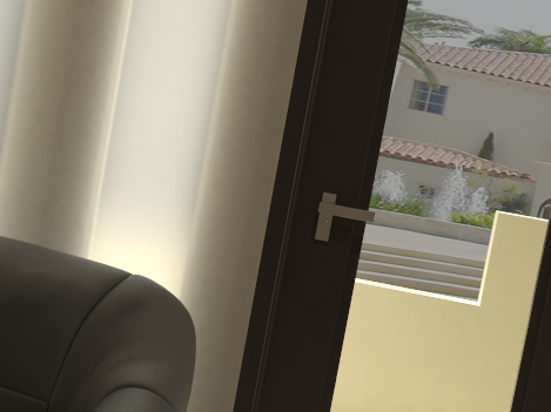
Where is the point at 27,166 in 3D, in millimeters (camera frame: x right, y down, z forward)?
(-664, -107, 2848)

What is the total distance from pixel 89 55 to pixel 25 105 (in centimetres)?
22

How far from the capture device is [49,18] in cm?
281

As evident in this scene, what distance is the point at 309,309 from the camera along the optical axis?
9.33ft

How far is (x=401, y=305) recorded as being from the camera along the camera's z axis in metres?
2.85

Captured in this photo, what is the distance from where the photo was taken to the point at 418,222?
2828mm

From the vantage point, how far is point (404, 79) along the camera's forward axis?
280cm

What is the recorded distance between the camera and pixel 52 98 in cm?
283

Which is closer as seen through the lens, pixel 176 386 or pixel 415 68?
pixel 176 386

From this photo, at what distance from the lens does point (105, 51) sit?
2803 mm

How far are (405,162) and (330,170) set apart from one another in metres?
0.21

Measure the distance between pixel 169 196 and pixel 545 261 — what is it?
40.5 inches

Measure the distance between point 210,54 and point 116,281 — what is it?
2.13 ft

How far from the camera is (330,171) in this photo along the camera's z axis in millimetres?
2809

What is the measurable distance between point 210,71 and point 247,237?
45 centimetres

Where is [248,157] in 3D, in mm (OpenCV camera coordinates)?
(-71, -128, 2787)

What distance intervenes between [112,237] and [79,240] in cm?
9

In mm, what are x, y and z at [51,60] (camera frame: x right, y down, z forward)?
(-595, -387, 2818)

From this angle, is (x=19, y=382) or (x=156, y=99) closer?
(x=19, y=382)

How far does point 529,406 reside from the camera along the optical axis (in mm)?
2803

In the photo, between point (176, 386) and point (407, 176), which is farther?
point (407, 176)
